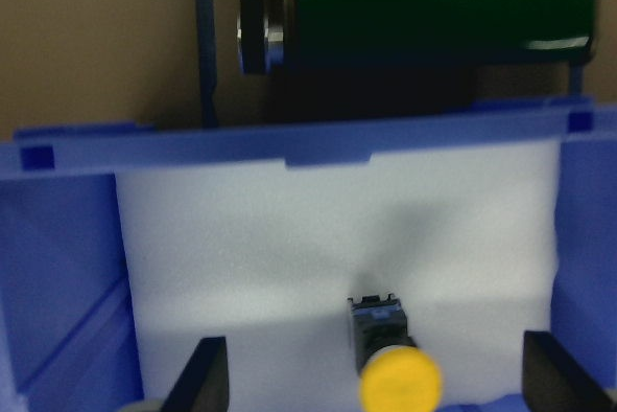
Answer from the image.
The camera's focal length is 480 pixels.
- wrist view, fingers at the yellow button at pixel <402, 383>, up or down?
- down
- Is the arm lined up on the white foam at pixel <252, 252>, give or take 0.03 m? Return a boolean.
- false
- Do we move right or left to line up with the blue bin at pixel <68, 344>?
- left
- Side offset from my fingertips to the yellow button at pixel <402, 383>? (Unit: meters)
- 0.019 m to the right
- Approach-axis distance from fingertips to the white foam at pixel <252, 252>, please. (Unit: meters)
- 0.128 m
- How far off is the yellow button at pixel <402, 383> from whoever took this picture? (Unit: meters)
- 0.228 m
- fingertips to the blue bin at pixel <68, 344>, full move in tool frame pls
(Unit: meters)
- 0.129 m to the left, 0.022 m down, 0.045 m forward
